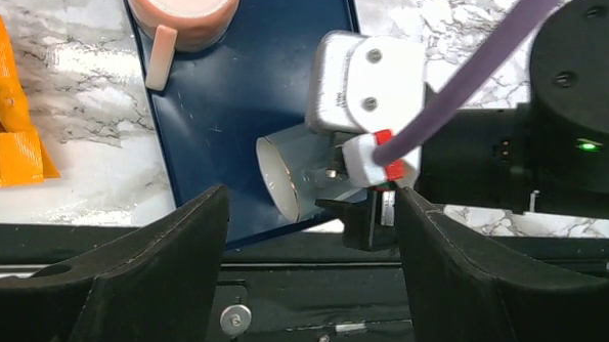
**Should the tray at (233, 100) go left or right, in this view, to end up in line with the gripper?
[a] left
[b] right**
[b]

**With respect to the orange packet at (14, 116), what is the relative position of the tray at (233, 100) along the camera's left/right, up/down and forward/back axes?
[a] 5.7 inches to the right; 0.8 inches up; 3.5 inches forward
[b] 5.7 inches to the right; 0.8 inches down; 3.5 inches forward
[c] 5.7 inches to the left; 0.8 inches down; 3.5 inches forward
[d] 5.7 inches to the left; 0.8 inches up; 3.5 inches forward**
[a]

